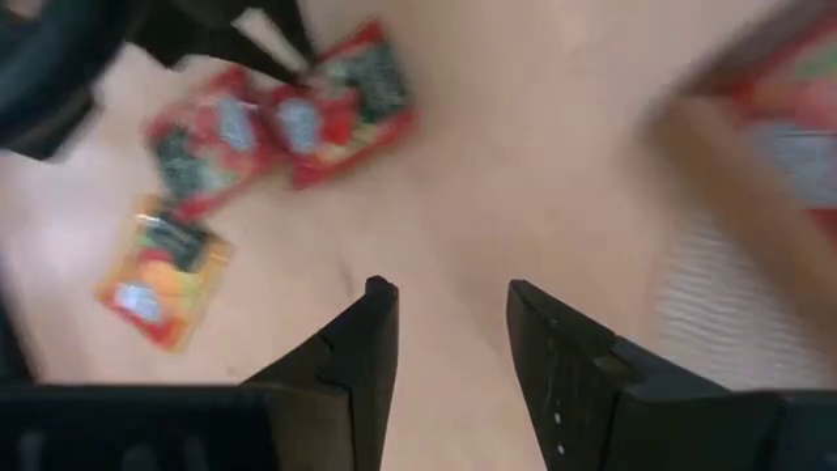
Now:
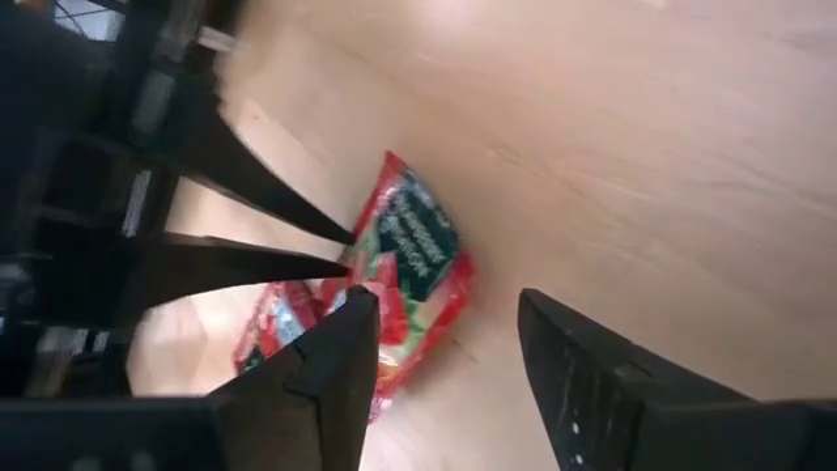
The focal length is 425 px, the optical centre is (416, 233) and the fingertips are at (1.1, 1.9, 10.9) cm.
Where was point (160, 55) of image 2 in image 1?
out of view
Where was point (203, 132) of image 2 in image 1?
out of view
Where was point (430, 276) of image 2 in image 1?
[384, 112]
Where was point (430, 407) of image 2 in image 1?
[343, 197]
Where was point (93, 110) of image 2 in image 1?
out of view
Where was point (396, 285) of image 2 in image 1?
[355, 110]
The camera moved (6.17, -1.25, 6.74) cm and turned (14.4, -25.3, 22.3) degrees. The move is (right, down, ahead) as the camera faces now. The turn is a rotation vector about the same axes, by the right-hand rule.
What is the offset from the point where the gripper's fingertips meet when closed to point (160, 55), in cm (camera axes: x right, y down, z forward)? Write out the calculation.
In image 1: out of view, so can't triangulate
Depth by eye ≈ 12.9 cm
Right of the camera ≈ -7.9 cm
Down from the camera ≈ -5.5 cm
From the fingertips = (right, down, depth) - fingertips = (-7.9, -5.5, 12.9) - (1.1, 1.9, 10.9) = (-9.0, -7.4, 2.0) cm
Is that point where the fingertips would close? no
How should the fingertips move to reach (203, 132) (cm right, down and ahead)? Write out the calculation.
In image 1: out of view, so can't triangulate
Depth by eye ≈ 13.3 cm
Right of the camera = (x - centre x) * depth / focal length = (203 - 416) * 13.3 / 425 = -6.7 cm
Down from the camera = (y - centre y) * depth / focal length = (132 - 233) * 13.3 / 425 = -3.2 cm
From the fingertips = (right, down, depth) - fingertips = (-6.7, -3.2, 13.3) - (1.1, 1.9, 10.9) = (-7.8, -5.1, 2.4) cm
Is that point where the fingertips would close? no
